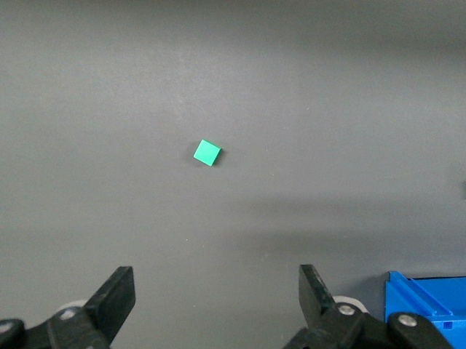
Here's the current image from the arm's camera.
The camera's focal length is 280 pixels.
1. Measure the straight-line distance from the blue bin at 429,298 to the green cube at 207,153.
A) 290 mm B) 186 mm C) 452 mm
C
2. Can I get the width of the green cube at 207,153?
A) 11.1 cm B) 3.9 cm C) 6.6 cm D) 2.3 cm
B
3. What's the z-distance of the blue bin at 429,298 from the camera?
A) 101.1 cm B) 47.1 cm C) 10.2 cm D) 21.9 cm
B
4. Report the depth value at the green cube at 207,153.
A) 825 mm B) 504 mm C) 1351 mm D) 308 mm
B
